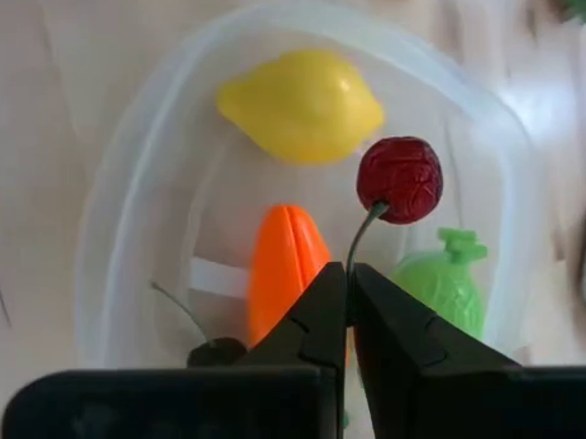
[INFO] depth reading for the red cherry at column 400, row 180: 11.4 centimeters.
[INFO] the red cherry at column 400, row 180 breadth: 2.4 centimeters.
[INFO] the yellow lemon-shaped toy at column 301, row 104 - width: 4.8 centimeters.
[INFO] the yellow lemon-shaped toy at column 301, row 104 depth (from camera): 14.5 centimeters.
